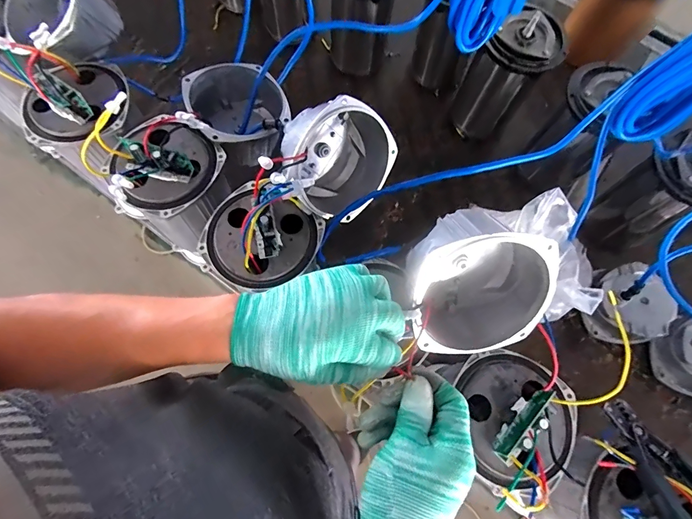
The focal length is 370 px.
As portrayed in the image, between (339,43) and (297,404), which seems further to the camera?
(339,43)

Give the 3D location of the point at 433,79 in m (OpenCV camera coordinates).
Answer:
(0.190, -0.392, 0.801)

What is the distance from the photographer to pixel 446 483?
0.258 m

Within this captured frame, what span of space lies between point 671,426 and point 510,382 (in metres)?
0.449

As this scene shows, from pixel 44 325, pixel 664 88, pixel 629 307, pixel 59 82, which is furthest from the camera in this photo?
pixel 629 307

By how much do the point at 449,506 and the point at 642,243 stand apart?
661 millimetres

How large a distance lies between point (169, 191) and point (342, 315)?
30.2 cm

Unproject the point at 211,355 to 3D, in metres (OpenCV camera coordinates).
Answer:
(-0.113, 0.081, 0.309)

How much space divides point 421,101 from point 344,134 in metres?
0.414

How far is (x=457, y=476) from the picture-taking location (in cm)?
26.4

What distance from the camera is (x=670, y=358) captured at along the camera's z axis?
62.5 centimetres

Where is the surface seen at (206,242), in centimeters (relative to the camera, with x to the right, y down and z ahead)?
(-16.6, -2.0, 43.5)

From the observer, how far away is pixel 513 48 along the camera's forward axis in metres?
0.595

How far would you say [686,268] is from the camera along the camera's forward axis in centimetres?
71.0

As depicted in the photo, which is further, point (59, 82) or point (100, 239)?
point (100, 239)

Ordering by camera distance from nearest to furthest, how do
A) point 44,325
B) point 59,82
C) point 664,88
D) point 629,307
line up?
point 44,325 < point 664,88 < point 59,82 < point 629,307

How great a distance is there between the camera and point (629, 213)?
0.652 metres

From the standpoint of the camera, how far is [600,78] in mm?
572

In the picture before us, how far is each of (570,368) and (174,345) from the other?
64.0 cm

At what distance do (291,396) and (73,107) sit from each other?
462mm

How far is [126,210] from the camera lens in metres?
0.688

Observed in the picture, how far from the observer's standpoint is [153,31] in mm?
848
